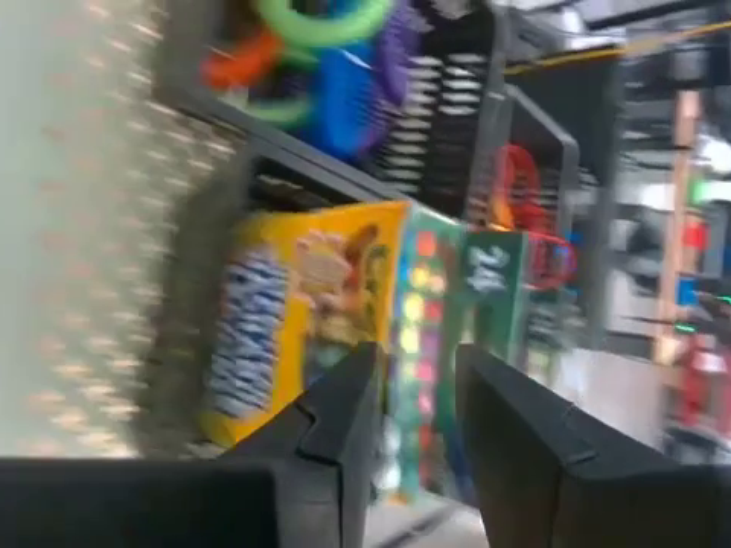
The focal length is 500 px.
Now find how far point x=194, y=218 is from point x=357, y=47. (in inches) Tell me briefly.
Around 3.8 inches, point to point.

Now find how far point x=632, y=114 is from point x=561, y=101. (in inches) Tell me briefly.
Around 21.7 inches, point to point.

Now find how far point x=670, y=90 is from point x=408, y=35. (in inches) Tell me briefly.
Around 111.3 inches, point to point.

